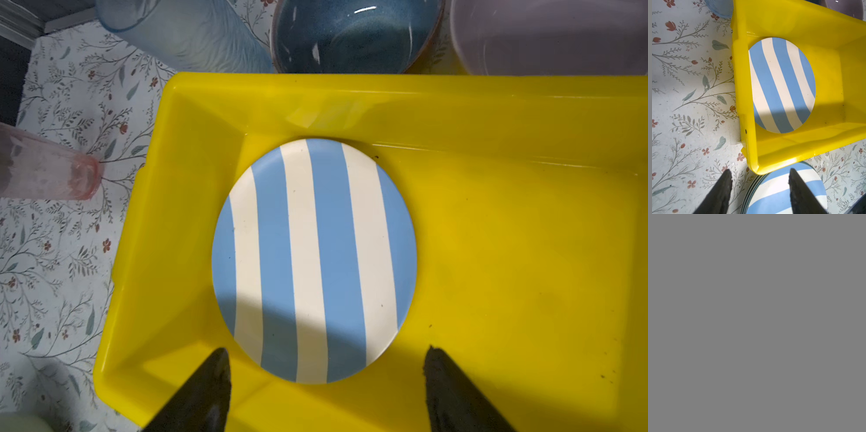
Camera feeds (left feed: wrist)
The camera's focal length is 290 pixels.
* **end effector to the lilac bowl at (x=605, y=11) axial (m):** 0.20
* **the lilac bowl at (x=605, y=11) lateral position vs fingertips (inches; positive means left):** -8
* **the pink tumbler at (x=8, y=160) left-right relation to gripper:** left
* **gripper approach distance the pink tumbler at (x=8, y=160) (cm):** 24
